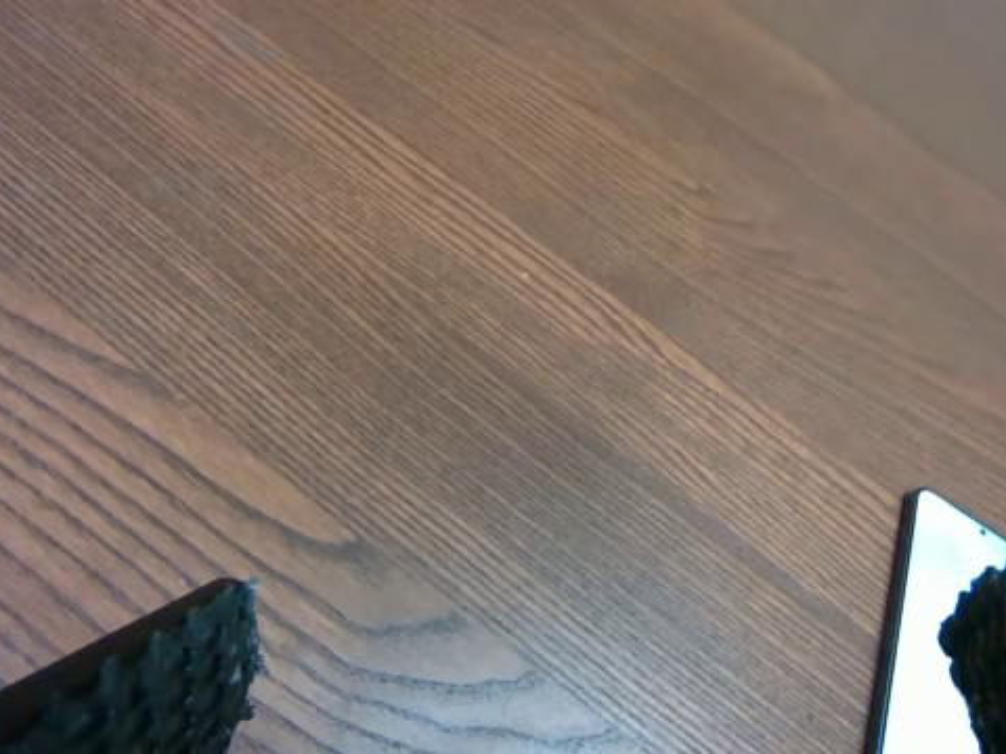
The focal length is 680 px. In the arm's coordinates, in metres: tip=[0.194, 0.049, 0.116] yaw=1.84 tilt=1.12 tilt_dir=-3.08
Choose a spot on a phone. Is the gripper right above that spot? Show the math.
Phone: pixel (950, 545)
Where the gripper would land: (403, 739)
Offset right in the image ≈ 0.229 m
Offset up in the image ≈ 0.090 m
Image right, in the arm's axes = (cos(yaw), sin(yaw)) = (cos(1.84), sin(1.84)) = (-0.266, 0.964)
Image up, in the arm's axes = (-sin(yaw), cos(yaw)) = (-0.964, -0.266)
Move = offset right × image right + offset up × image up = 0.229 × (-0.266, 0.964) + 0.090 × (-0.964, -0.266) = (-0.148, 0.197) m
New position = tip + move = (0.194, 0.049) + (-0.148, 0.197) = (0.046, 0.246) m
Length of the move = √((-0.148)² + 0.197²) = 0.246 m
Lined up (within 0.02 m)? 0.246 ≥ 0.02, so no
